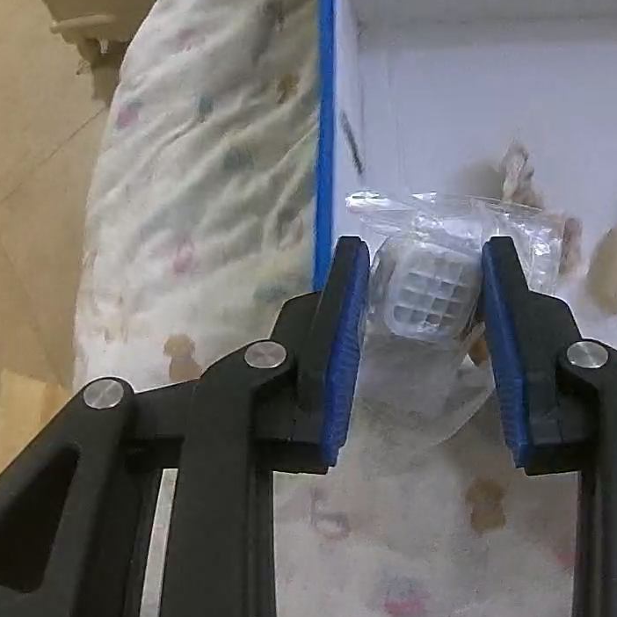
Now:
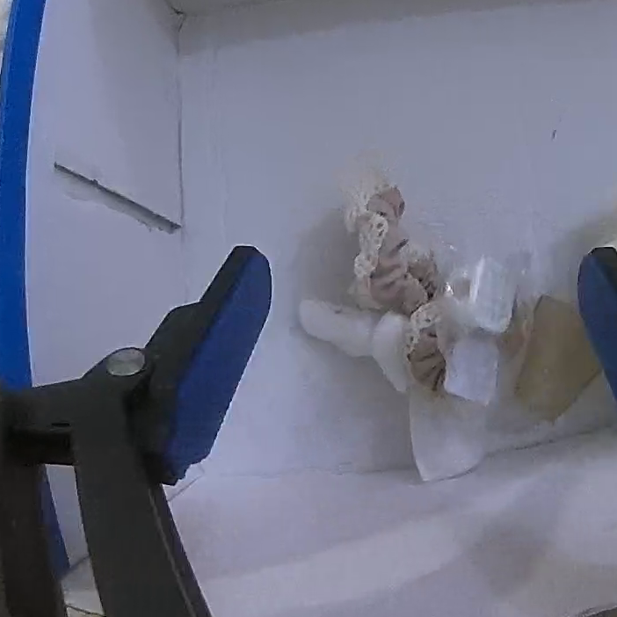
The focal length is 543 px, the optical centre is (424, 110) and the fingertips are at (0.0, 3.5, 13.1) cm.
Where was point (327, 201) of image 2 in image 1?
[474, 153]
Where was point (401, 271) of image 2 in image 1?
[533, 189]
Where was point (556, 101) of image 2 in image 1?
out of view
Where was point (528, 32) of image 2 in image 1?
[608, 61]
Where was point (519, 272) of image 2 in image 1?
[598, 213]
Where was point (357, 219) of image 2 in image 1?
[503, 159]
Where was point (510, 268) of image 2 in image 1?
[591, 211]
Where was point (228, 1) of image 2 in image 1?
[399, 20]
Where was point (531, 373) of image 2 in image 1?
[604, 280]
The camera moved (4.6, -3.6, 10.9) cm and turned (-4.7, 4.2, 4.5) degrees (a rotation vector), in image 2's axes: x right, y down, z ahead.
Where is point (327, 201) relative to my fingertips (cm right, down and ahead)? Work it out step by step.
Same point in image 1: (474, 153)
Lens distortion: small
With the camera's turn undone = (474, 153) rotated by (4.7, -4.2, -4.5) degrees = (435, 106)
Disparity in x = 435 - 327 = 108 px
Pixels from centre = 435 - 424 = 11 px
Depth = (focal length * move right - pixels from centre * move ahead) / disparity = (543 * 4.6 - 11 * 10.9) / 108 = (2497.8 - 119.9) / 108 = 2377.9 / 108 = 22.0 cm
Right of the camera = (x - centre x) * depth / focal length = (327 - 424) * 22.0 / 543 = -3.9 cm
Down from the camera = (y - centre y) * depth / focal length = (201 - 110) * 22.0 / 543 = 3.7 cm
From the fingertips = (right, down, depth) - fingertips = (-3.9, 3.7, 22.0) - (0.0, 3.5, 13.1) = (-3.9, 0.2, 8.9) cm
Between the fingers? no
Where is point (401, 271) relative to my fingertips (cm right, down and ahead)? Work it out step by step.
Same point in image 1: (533, 189)
Lens distortion: small
With the camera's turn undone = (533, 189) rotated by (4.7, -4.2, -4.5) degrees = (495, 136)
Disparity in y = 136 - 271 = -135 px
Pixels from centre = 136 - 110 = 26 px
Depth = (focal length * move down - pixels from centre * move ahead) / disparity = (543 * (-3.6) - 26 * 10.9) / (-135) = (-1954.8 - 283.4) / (-135) = -2238.2 / (-135) = 16.6 cm
Right of the camera = (x - centre x) * depth / focal length = (401 - 424) * 16.6 / 543 = -0.7 cm
Down from the camera = (y - centre y) * depth / focal length = (271 - 110) * 16.6 / 543 = 4.9 cm
From the fingertips = (right, down, depth) - fingertips = (-0.7, 4.9, 16.6) - (0.0, 3.5, 13.1) = (-0.7, 1.4, 3.5) cm
Between the fingers? no
